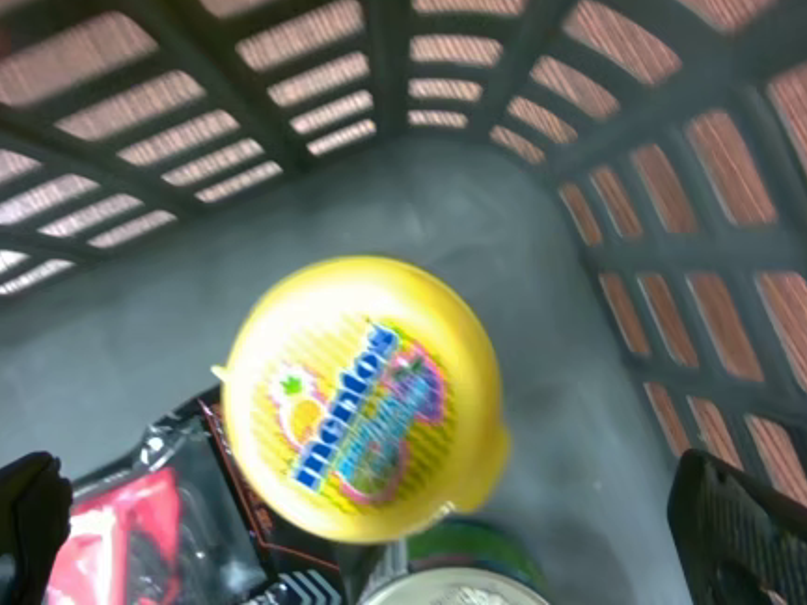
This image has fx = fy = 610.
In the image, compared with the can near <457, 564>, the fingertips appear higher.
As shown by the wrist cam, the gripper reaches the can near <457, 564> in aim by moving down.
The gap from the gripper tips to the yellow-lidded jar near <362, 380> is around 22 millimeters.
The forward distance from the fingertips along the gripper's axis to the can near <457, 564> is 52 millimeters.
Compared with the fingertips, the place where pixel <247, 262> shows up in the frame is higher.
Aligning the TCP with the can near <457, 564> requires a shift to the right.
